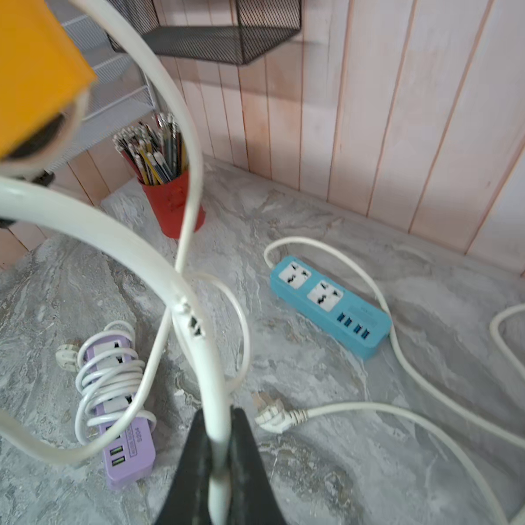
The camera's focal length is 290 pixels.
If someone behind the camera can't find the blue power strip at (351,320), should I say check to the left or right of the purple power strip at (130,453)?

right

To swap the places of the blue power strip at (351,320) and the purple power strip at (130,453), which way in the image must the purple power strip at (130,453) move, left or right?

right

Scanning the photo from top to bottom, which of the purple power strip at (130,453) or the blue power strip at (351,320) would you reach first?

the blue power strip

